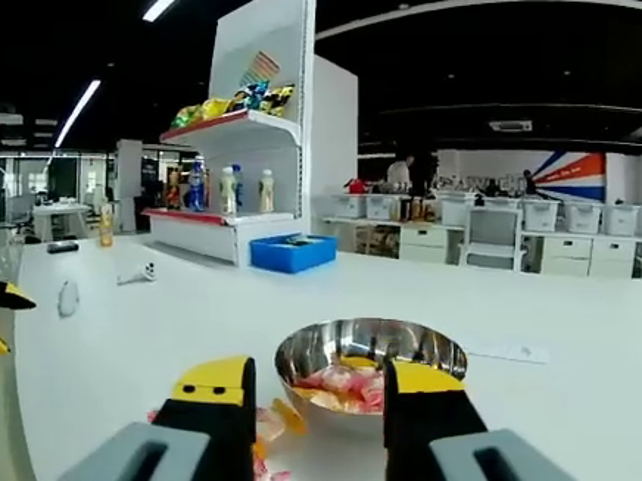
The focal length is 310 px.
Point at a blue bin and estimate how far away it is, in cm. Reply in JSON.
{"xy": [274, 255], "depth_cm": 97.7}
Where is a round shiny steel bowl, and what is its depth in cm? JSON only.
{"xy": [317, 346], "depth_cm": 35.4}
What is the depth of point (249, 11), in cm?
142.3
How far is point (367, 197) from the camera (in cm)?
283.7
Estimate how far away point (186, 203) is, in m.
1.337
